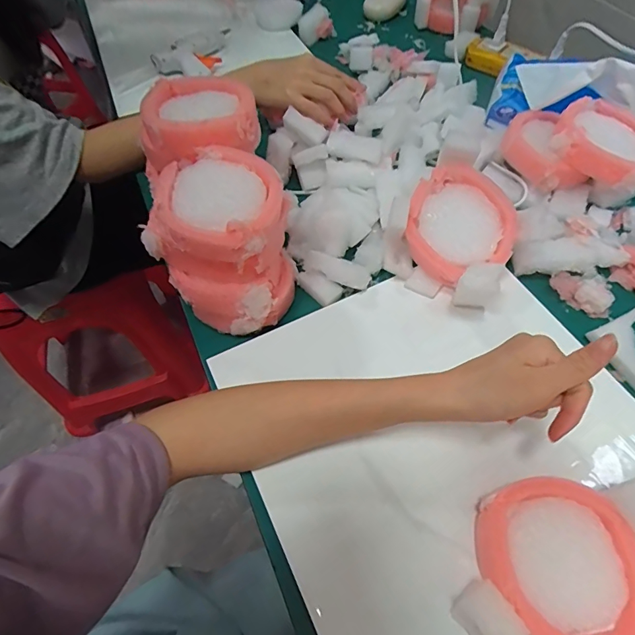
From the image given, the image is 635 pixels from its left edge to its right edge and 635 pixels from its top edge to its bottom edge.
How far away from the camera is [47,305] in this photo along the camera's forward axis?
777 mm

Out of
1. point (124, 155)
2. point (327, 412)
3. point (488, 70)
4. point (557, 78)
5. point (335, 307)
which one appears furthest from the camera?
point (488, 70)

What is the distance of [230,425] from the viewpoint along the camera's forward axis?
0.292m

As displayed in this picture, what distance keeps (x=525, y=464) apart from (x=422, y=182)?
255mm

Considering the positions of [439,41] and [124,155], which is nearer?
[124,155]

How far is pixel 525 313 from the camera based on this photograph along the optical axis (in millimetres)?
401

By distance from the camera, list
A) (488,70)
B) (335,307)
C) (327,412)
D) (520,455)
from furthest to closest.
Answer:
(488,70) > (335,307) > (520,455) > (327,412)

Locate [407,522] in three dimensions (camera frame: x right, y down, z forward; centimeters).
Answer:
(6.3, 14.3, 30.3)

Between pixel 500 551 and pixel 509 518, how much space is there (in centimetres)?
2.1

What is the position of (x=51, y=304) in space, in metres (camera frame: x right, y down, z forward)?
(-0.472, -0.023, 0.771)

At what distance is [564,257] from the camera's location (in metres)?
0.402

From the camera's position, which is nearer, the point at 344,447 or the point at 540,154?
the point at 344,447

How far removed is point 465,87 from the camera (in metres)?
0.567

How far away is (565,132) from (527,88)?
0.344 ft

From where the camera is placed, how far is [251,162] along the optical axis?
1.154 ft

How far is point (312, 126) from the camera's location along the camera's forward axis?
1.611ft

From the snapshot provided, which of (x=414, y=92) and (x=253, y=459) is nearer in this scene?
(x=253, y=459)

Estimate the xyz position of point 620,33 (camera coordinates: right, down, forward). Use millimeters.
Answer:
(440, -411, 629)

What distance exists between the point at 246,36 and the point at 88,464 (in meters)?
0.697

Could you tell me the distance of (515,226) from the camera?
394mm

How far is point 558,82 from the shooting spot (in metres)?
0.481

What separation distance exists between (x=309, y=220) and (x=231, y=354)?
15.4cm

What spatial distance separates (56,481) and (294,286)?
244mm
